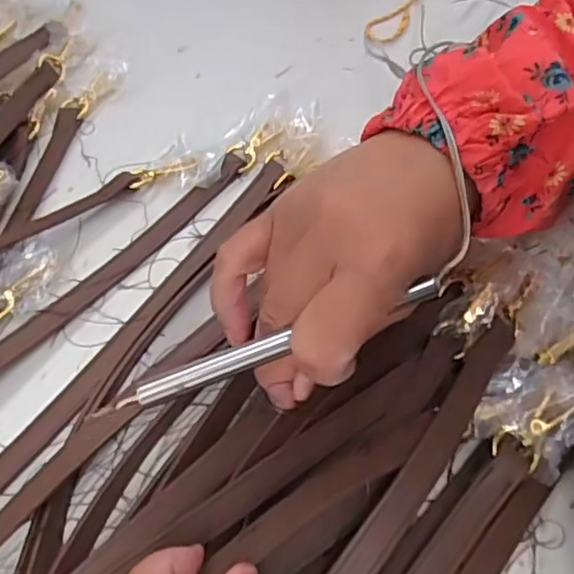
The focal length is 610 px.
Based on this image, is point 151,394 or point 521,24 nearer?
point 151,394

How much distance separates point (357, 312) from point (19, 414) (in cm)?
20.5

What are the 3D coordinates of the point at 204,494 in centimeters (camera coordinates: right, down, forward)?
(-3.6, 9.0, 29.7)

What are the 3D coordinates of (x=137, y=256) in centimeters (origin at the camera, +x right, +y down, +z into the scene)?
(-8.9, -2.0, 37.2)

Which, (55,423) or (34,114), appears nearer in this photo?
(55,423)

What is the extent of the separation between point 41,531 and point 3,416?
0.069 m

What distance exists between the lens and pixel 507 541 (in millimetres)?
291

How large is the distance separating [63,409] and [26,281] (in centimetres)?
7.5

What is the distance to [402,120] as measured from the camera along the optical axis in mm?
272

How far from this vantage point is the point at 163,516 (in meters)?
0.292

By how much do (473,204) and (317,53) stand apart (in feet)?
0.784

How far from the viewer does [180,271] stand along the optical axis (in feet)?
1.198

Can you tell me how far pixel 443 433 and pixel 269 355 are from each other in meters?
0.102

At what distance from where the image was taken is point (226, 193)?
39.5 cm

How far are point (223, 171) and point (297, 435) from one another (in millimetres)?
170

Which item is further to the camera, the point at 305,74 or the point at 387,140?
the point at 305,74

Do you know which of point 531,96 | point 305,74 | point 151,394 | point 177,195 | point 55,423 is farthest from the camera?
point 305,74

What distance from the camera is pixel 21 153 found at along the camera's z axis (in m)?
0.406

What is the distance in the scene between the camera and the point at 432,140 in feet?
0.868

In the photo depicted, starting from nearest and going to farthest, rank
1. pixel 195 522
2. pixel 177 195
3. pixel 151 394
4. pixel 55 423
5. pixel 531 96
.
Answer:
1. pixel 151 394
2. pixel 531 96
3. pixel 195 522
4. pixel 55 423
5. pixel 177 195

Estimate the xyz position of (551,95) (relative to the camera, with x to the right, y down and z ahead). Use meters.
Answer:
(0.120, -0.087, 0.263)

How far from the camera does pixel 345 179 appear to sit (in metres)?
0.251

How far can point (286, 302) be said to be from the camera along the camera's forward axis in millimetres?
243
